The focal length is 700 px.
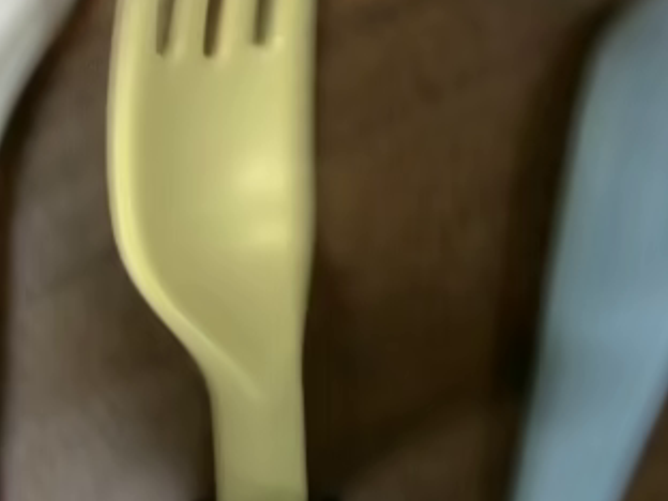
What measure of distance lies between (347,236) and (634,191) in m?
0.034

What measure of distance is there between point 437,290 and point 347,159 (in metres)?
0.021

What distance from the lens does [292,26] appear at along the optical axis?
0.079 metres

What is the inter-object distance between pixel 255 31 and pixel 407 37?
18mm

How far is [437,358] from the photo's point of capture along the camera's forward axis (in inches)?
3.78

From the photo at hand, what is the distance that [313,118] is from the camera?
0.084 m

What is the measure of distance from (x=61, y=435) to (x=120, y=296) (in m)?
0.022

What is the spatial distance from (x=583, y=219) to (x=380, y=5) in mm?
35

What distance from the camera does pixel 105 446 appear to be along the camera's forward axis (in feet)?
0.303

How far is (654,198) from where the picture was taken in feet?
0.283

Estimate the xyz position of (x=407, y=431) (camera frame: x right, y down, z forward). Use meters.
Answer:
(0.010, 0.026, 0.099)

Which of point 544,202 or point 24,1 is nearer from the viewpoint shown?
point 24,1

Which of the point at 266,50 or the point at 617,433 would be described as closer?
the point at 266,50

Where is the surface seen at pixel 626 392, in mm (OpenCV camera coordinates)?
(39, 19, 97)

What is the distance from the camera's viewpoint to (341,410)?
3.78 inches

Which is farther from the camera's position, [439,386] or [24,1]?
[439,386]

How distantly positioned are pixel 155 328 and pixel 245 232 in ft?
0.059

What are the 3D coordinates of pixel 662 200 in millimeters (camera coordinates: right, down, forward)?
(39, -6, 86)

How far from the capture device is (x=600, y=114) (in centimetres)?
8.4

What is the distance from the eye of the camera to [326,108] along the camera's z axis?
0.084 m

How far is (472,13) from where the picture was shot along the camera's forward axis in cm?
8.4
